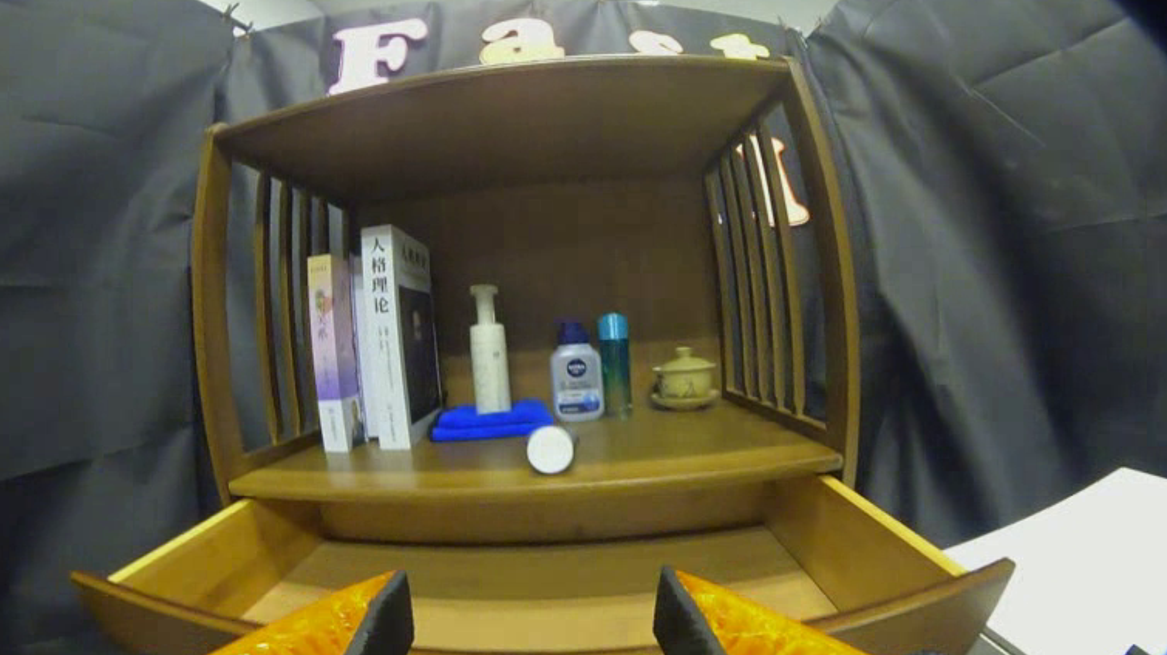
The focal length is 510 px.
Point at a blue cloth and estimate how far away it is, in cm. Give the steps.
Position in the image: (492, 422)
Endpoints: (434, 427), (552, 416)
Size in the image = sqrt((552 - 434)^2 + (427 - 416)^2) = 119 px
Actual size ≈ 13.2 cm
Distance = focal length * actual size / size in the image = 510 * 13.2 / 119 = 56.6 cm
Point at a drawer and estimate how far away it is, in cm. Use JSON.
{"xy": [529, 584], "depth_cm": 41.0}
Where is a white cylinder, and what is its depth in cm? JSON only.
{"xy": [551, 448], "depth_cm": 40.1}
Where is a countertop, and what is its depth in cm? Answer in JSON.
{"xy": [682, 448], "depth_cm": 43.7}
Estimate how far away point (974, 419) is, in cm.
75.3
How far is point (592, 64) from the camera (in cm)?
34.9
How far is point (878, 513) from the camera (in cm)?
27.4
